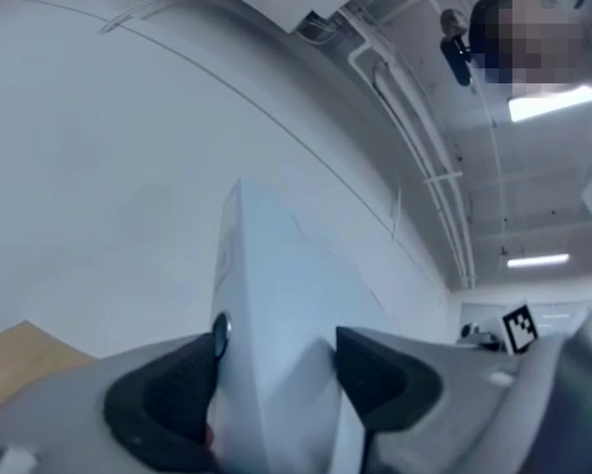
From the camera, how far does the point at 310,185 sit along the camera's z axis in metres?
1.108

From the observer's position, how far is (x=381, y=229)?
161.4 cm

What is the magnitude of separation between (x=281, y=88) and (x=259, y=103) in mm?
313

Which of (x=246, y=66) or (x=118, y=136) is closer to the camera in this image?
(x=118, y=136)

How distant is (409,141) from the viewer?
56.76 inches

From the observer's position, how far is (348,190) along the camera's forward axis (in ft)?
4.479

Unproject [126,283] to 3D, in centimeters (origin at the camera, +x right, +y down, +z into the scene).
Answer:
(-57.4, 15.8, 47.9)

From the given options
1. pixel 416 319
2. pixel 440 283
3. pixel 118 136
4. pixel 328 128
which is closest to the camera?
pixel 118 136

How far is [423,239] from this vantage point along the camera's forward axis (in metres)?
2.507

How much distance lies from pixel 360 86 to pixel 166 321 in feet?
7.672

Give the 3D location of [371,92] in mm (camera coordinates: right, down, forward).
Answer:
(785, -1430, 1581)

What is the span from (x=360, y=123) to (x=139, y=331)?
2.311m

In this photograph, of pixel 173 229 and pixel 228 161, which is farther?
pixel 228 161

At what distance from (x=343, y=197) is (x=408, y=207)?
1.414 metres

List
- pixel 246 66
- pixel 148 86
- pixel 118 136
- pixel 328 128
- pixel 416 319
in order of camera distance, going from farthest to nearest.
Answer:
pixel 416 319
pixel 328 128
pixel 246 66
pixel 148 86
pixel 118 136

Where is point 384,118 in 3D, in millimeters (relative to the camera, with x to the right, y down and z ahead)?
(1003, -1288, 1816)

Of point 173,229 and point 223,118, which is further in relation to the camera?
point 223,118

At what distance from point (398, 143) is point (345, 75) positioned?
1.033 meters

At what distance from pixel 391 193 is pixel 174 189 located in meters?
1.968

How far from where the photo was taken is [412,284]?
200.9 cm

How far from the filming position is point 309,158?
44.82 inches

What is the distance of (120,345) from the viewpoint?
0.423 m

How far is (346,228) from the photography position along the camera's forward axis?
127.5 cm
